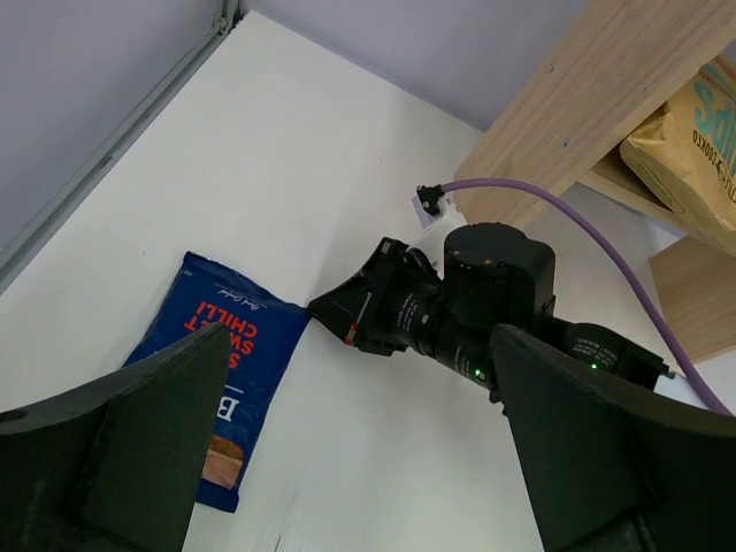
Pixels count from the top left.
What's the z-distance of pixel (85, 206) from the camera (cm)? about 43 cm
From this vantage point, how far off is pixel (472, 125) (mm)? about 766 mm
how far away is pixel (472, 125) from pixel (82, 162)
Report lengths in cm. about 58 cm
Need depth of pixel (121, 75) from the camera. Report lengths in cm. about 50 cm
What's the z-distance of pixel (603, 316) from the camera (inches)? about 25 in
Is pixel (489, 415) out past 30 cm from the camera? yep
